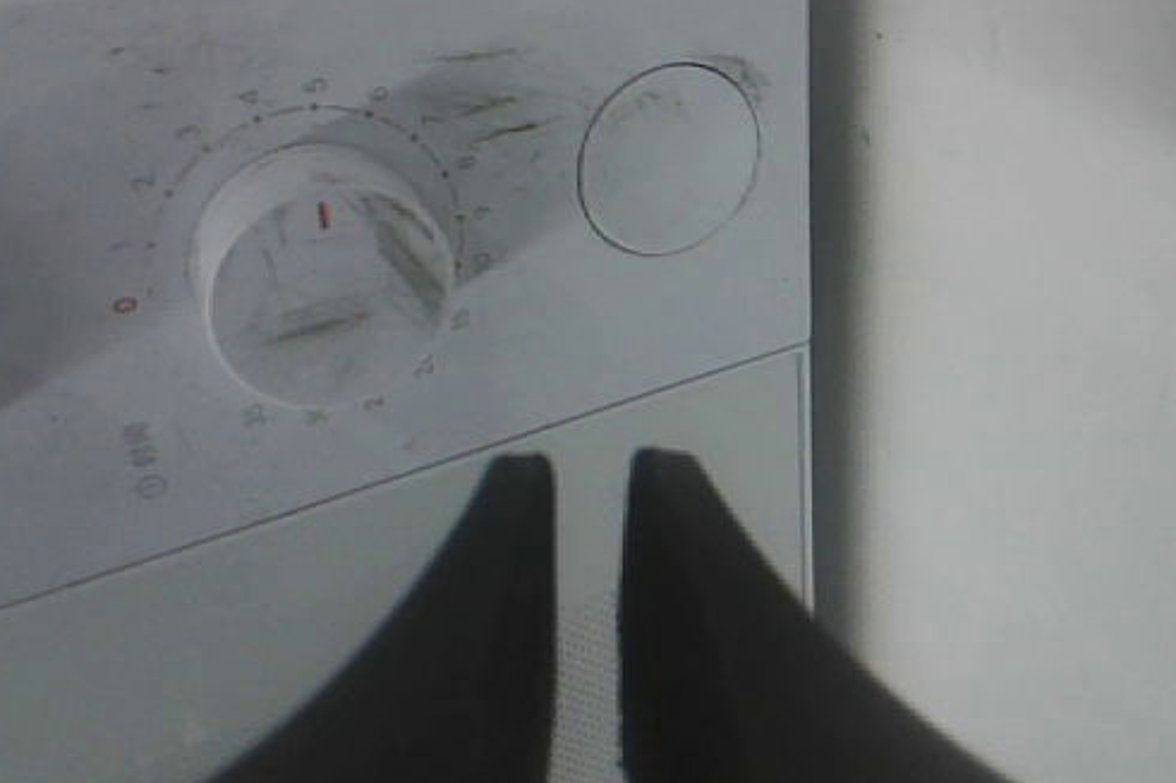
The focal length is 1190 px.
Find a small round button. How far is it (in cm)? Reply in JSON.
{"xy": [671, 144], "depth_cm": 20.7}
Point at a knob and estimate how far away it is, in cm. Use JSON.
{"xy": [322, 259], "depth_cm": 17.2}
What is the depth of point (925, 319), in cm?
22.9
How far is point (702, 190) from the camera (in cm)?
21.4
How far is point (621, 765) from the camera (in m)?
0.263
